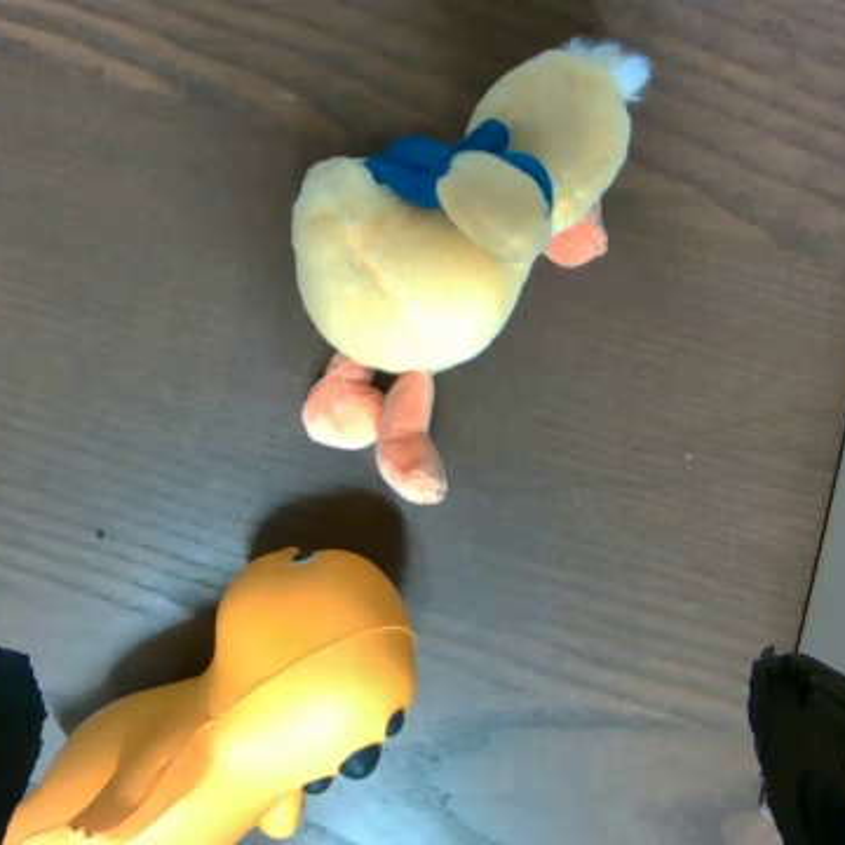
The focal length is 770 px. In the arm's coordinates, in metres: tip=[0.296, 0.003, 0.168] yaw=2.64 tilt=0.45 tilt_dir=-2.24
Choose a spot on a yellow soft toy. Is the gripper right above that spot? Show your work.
Yellow soft toy: at (433, 219)
Where the gripper would land: (346, 512)
Error right in the image ≈ 0.020 m
Error up in the image ≈ 0.088 m
Image right, in the arm's axes = (cos(yaw), sin(yaw)) = (cos(2.64), sin(2.64)) = (-0.877, 0.481)
Image up, in the arm's axes = (-sin(yaw), cos(yaw)) = (-0.481, -0.877)
Move = error right × image right + error up × image up = 0.020 × (-0.877, 0.481) + 0.088 × (-0.481, -0.877) = (-0.060, -0.068) m
Goal = tip + move = (0.296, 0.003) + (-0.060, -0.068) = (0.236, -0.065) m
Distance to move = √((-0.060)² + (-0.068)²) = 0.091 m
Lined up (within 0.02 m)? 0.091 ≥ 0.02, so no
